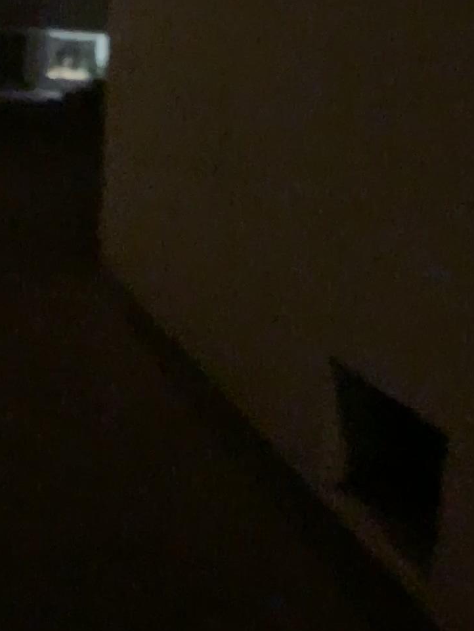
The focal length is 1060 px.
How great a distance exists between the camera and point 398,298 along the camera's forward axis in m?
2.68

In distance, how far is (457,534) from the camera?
245 centimetres

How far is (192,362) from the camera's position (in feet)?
14.4

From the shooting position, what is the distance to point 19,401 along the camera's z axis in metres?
4.09

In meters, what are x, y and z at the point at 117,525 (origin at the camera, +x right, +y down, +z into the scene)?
(-0.35, 0.62, 3.20)

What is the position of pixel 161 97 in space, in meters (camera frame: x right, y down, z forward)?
(-0.33, -0.98, 4.71)

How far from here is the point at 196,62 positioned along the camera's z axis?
13.8 feet

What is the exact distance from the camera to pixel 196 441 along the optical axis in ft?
12.6

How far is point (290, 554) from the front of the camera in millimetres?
3089

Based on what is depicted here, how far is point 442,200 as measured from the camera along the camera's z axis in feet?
8.10

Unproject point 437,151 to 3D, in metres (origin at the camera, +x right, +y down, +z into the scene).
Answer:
(0.47, -0.38, 2.48)

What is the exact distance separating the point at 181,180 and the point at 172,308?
1.84 ft

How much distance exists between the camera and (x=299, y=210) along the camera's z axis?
324 centimetres
